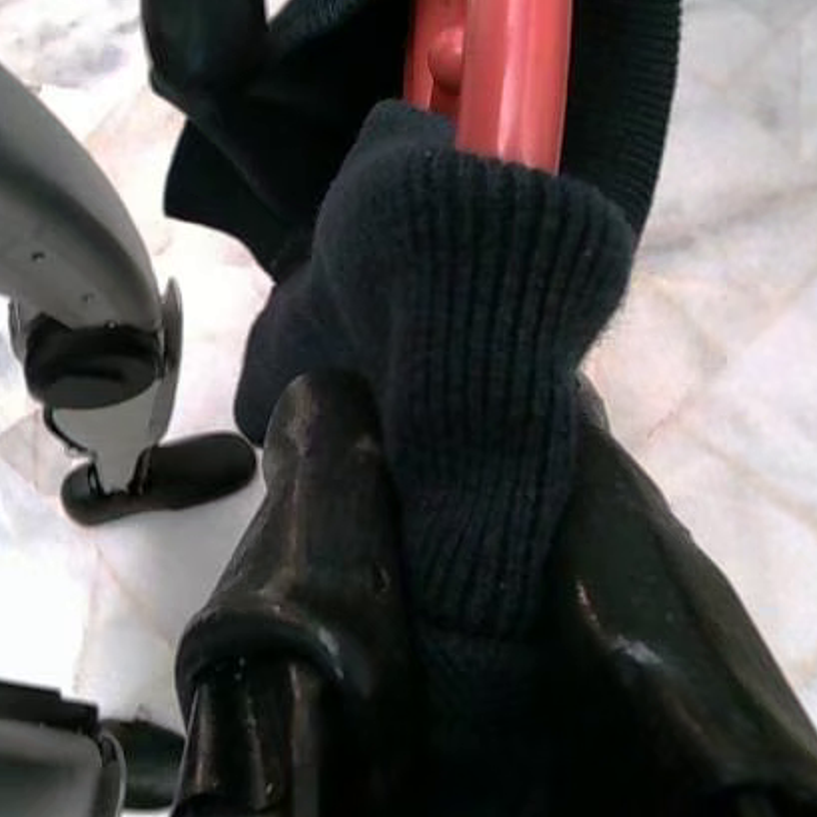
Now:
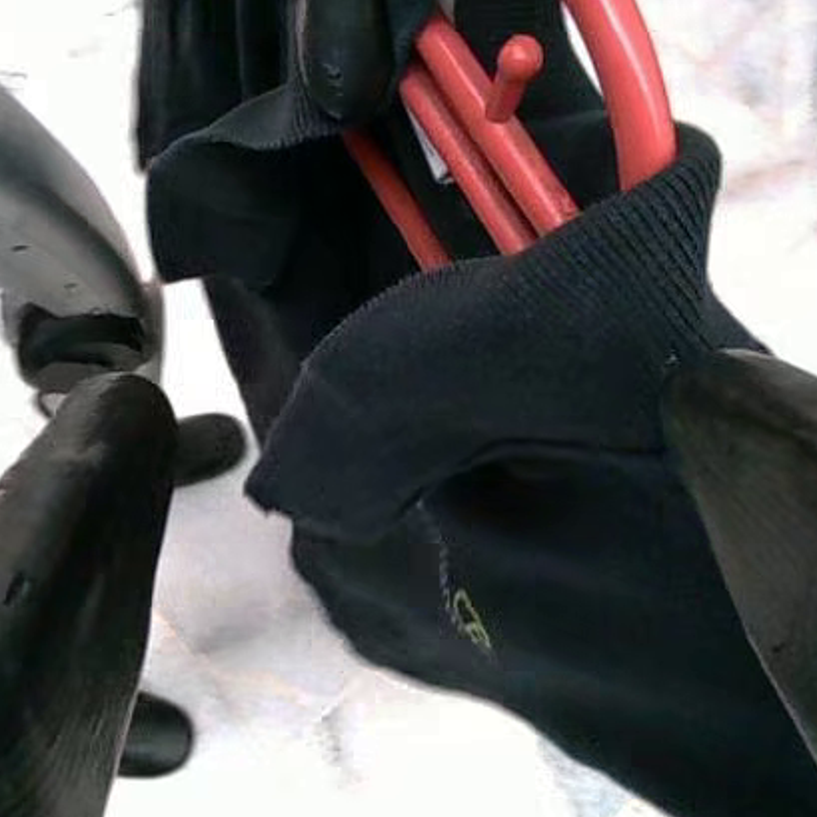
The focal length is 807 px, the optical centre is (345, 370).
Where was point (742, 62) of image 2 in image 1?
[758, 86]
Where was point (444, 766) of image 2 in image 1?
hidden
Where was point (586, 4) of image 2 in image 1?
moved
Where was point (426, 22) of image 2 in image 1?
moved
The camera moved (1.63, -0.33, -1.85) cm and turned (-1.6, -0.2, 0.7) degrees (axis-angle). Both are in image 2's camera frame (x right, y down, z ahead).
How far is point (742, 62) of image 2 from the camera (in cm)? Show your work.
In image 1: (758, 86)
Lens distortion: small
Without the rotation = (758, 86) rotated by (1.6, 0.2, -0.7) degrees = (762, 55)
Disparity in x = 762 − 742 = 20 px
Pixels from centre = 762 − 345 = 417 px
Depth = (focal length × move right − pixels from centre × move ahead) ÷ disparity = (807 × 1.63 − 417 × (-1.85)) ÷ 20 = (1315.41 − (-771.45)) ÷ 20 = 2086.86 ÷ 20 = 104.3 cm
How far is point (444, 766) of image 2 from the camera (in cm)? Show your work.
In image 1: hidden, so can't triangulate
Depth by eye ≈ 73.7 cm
